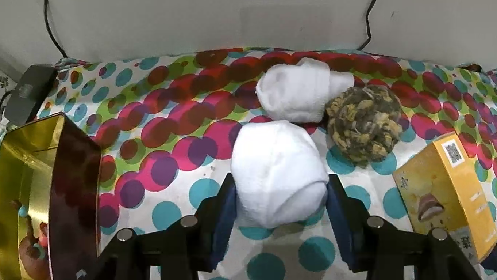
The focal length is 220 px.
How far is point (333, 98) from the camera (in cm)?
15.5
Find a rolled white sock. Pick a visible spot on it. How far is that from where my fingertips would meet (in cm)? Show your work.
Where the fingertips would meet: pixel (281, 176), depth ≈ 13.1 cm
Rolled white sock: pixel (278, 157), depth ≈ 11.2 cm
Ahead = object depth - fingertip depth = 11.2 - 13.1 = -1.9 cm
Right of the fingertips ≈ -0.1 cm
Down from the fingertips ≈ -1.5 cm
Straight-line distance = sqrt(ahead^2 + right^2 + down^2) = sqrt((-1.9)^2 + (-0.1)^2 + (-1.5)^2) = 2.4 cm
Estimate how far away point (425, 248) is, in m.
0.061
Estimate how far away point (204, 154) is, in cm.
16.1
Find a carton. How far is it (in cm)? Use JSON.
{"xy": [450, 194], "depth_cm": 9.9}
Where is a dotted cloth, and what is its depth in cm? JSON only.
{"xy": [285, 276], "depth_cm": 11.7}
